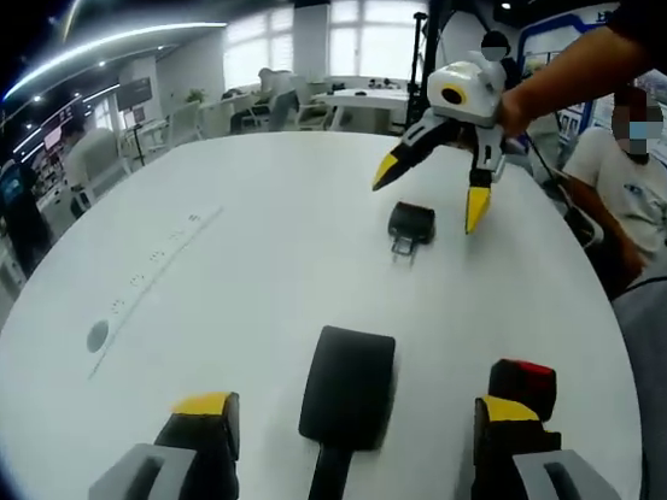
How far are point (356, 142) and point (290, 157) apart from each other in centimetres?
16.9

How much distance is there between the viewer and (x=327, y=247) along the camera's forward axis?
0.263 meters

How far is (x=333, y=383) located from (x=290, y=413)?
0.140ft

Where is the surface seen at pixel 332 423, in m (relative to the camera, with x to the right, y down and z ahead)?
(-0.002, 0.092, 0.114)

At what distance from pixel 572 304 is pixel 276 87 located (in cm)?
325.7

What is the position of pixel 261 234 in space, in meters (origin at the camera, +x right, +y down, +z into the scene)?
(-0.084, -0.019, 0.288)

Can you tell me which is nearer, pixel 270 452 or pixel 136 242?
pixel 270 452

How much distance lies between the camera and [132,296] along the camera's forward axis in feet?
0.722

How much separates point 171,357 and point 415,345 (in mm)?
197

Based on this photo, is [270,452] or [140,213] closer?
[270,452]

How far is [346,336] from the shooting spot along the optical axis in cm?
14.9

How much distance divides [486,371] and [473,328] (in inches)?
1.58

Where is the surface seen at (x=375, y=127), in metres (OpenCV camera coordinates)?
(0.400, -1.250, 2.346)

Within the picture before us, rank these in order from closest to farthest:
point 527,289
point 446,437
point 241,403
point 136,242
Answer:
point 446,437 < point 241,403 < point 527,289 < point 136,242

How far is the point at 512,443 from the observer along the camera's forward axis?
0.049m

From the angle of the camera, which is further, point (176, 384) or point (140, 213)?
point (140, 213)

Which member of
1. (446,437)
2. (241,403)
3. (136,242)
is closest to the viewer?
(446,437)

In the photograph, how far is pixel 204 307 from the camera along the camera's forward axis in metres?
0.207

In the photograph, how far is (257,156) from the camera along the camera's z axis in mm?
525

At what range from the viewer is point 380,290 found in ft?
0.706

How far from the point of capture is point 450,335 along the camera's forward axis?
176 millimetres

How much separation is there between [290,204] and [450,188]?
0.250 metres

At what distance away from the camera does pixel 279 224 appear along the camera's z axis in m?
0.302
